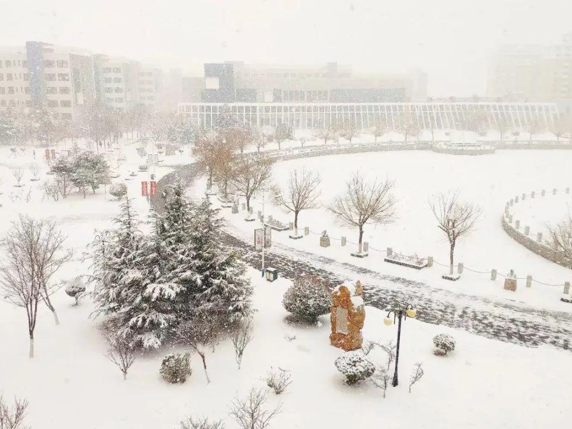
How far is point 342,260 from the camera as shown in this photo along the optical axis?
1102 inches

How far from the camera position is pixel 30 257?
630 inches

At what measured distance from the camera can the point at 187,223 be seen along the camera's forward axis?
1768 centimetres

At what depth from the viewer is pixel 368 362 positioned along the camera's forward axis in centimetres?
1484

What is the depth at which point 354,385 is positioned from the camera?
1502cm

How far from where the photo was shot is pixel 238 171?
4223 cm

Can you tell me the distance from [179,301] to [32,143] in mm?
67950

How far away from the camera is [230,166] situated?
43.6m

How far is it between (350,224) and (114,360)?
776 inches

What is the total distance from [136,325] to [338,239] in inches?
753

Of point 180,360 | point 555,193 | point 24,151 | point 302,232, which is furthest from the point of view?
point 24,151

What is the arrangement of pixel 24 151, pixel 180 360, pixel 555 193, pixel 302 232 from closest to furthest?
1. pixel 180 360
2. pixel 302 232
3. pixel 555 193
4. pixel 24 151

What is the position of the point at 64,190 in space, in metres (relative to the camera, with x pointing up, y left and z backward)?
(2.14, 20.22, -41.24)

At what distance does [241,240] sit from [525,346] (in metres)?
19.4

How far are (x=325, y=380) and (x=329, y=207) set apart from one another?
24.2 m

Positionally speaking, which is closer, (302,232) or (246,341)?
(246,341)

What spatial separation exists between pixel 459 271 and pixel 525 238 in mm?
8851

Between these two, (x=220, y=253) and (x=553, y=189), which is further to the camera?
(x=553, y=189)

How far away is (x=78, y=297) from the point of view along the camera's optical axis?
20.4 m

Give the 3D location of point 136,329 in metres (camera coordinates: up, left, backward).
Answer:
(-4.18, 5.41, -16.38)

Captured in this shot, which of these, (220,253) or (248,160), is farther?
(248,160)

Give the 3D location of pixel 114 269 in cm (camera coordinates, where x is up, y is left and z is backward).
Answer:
(-202, 634, -1674)

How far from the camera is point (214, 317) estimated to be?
17339 millimetres
